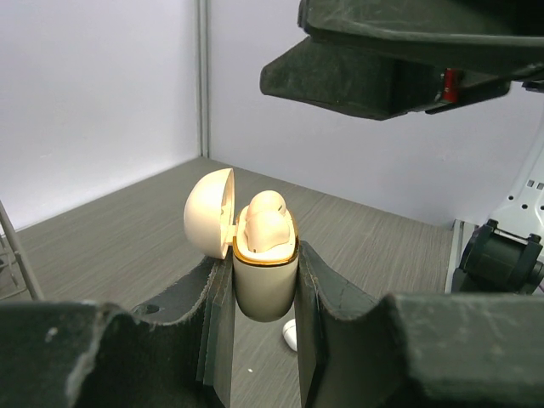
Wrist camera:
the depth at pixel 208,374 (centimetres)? 7.8 centimetres
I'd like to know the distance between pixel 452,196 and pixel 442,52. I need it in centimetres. 72.0 centimetres
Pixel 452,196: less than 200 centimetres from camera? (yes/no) yes
